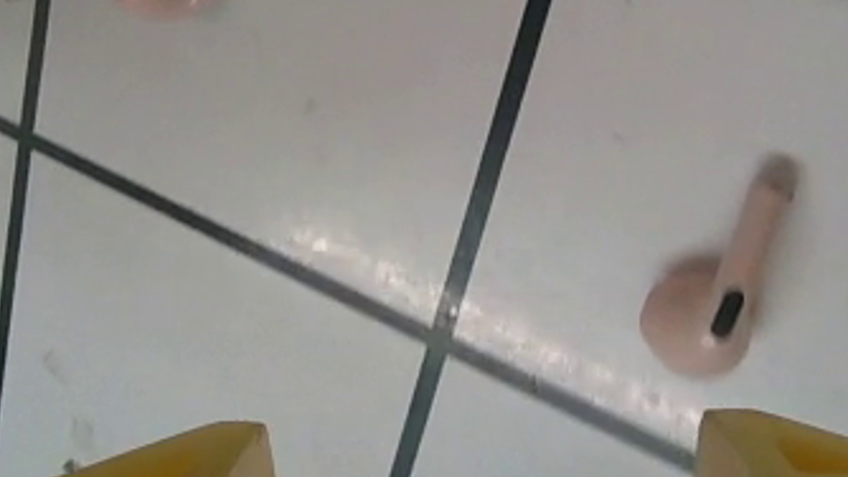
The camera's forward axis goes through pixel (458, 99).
Give the earbud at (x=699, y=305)'s location relative to the fingertip point as (x, y, z) in cm; axes follow the camera with x right, y up, z backward. -> (3.4, 0.3, -5.8)
